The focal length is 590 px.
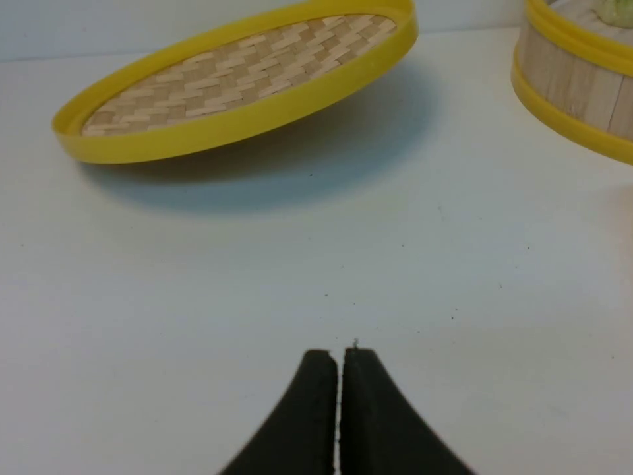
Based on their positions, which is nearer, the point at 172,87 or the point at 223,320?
the point at 223,320

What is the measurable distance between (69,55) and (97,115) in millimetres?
159

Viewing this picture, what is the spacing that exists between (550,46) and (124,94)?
0.31 m

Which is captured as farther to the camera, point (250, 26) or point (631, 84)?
point (250, 26)

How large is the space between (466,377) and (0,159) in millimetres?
343

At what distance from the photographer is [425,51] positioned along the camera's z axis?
504 millimetres

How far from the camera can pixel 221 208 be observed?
0.36m

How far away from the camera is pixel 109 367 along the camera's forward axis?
0.911 ft

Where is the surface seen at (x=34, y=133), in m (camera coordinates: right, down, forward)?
(-0.205, -0.076, 0.440)

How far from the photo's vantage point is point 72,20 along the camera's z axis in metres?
0.53

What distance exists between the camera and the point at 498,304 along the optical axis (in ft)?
0.97

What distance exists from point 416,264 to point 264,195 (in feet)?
0.35

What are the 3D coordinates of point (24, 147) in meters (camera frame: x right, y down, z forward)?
(-0.207, -0.064, 0.428)

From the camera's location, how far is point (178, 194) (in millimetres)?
375

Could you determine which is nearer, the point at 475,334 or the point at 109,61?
the point at 475,334

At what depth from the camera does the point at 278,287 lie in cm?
31.1

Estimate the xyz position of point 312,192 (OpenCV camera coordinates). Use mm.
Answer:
(-3, -28, 370)

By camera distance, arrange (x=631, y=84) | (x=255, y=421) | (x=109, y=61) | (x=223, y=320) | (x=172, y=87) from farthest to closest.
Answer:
(x=109, y=61) > (x=172, y=87) > (x=631, y=84) > (x=223, y=320) > (x=255, y=421)

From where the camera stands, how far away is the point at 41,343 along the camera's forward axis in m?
0.29

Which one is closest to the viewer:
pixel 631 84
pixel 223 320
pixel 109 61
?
pixel 223 320

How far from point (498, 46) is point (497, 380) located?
1.120 ft

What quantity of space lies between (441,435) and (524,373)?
0.05m

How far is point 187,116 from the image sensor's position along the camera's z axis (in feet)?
1.31
